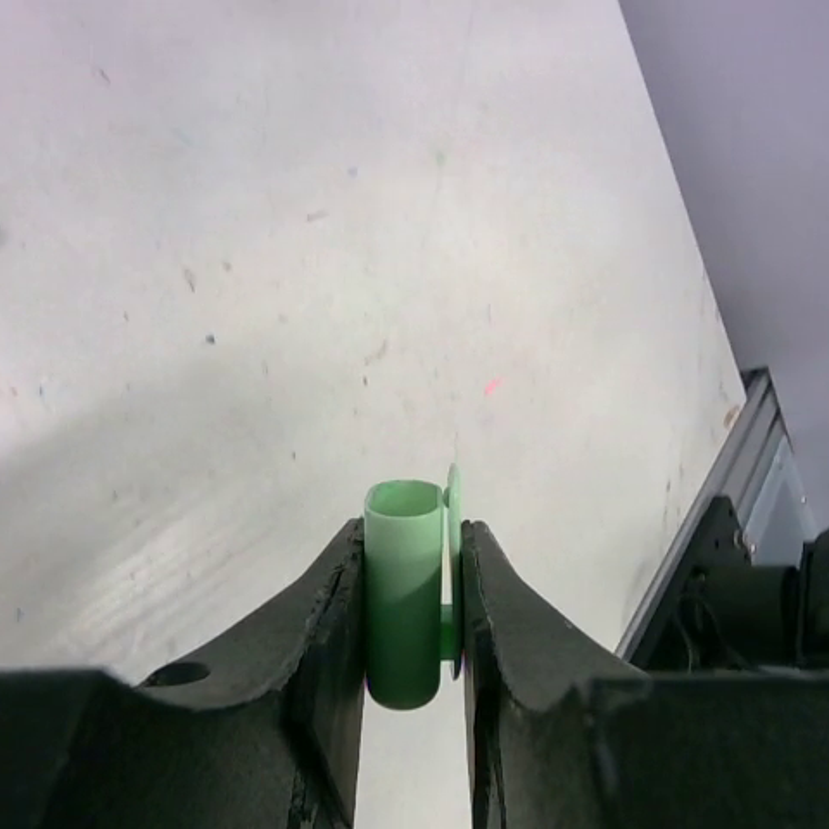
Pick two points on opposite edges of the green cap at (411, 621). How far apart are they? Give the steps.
Physical span ~ 4.2 cm
Edges: (411, 480), (411, 708)
Span in pixels = 708 - 480 = 228 px
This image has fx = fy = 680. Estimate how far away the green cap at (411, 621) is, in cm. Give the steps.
Distance from the camera = focal length * physical span / span in pixels = 680 * 4.2 / 228 = 12.5 cm
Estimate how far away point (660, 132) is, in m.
0.555
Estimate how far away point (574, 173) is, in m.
0.429
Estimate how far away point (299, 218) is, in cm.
25.5
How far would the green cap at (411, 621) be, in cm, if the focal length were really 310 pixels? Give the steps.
Distance from the camera = focal length * physical span / span in pixels = 310 * 4.2 / 228 = 5.7 cm
